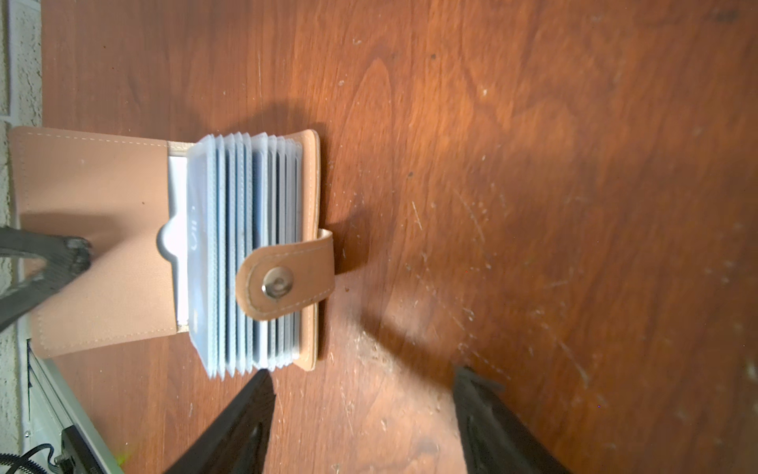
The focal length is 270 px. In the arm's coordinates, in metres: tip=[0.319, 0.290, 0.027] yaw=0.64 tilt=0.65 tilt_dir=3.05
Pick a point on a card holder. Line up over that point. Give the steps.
Card holder: at (90, 188)
Spot straight below the gripper: (387, 363)
Offset right in the image ≈ -0.120 m
Offset up in the image ≈ 0.067 m
Image right, in the arm's axes = (cos(yaw), sin(yaw)) = (cos(0.64), sin(0.64)) = (0.802, 0.597)
Image up, in the arm's axes = (-sin(yaw), cos(yaw)) = (-0.597, 0.802)
Move = offset right * image right + offset up * image up = -0.120 * (0.802, 0.597) + 0.067 * (-0.597, 0.802) = (-0.136, -0.018) m
New position = tip + move = (0.319, 0.290) + (-0.136, -0.018) = (0.183, 0.272) m
Distance to move = sqrt((-0.136)^2 + (-0.018)^2) = 0.137 m
Lined up before the move (within 0.02 m)? 0.137 >= 0.02, so no
